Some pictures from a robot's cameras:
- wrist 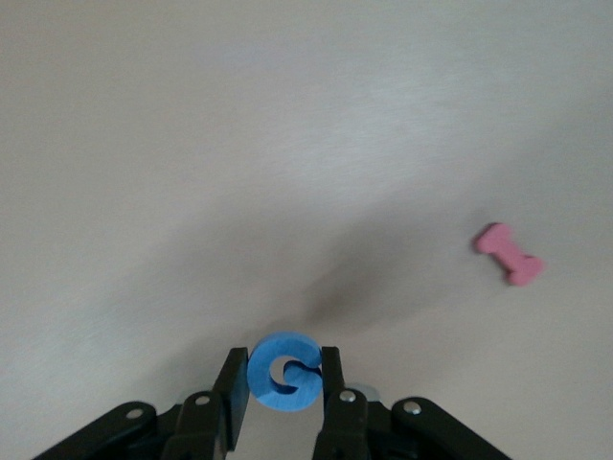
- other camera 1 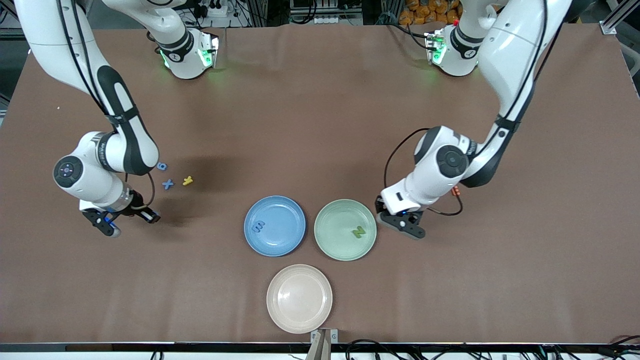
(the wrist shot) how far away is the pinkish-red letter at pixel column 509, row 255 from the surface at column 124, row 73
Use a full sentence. The pinkish-red letter at pixel column 509, row 255 lies at a distance from the surface at column 124, row 73 of about 208mm.
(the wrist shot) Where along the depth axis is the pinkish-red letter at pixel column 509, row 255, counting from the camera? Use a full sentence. The pinkish-red letter at pixel column 509, row 255 sits 178mm from the camera.
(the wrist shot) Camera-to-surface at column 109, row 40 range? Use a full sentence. Along the camera's viewing axis, the surface at column 109, row 40 is 180mm out.
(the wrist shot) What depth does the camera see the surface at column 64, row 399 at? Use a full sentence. From where the picture was taken, the surface at column 64, row 399 is about 200mm away.
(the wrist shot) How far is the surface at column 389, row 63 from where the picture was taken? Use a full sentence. The surface at column 389, row 63 lies at roughly 177mm from the camera.
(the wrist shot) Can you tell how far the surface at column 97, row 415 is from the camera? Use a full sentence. The surface at column 97, row 415 lies at roughly 200mm from the camera.
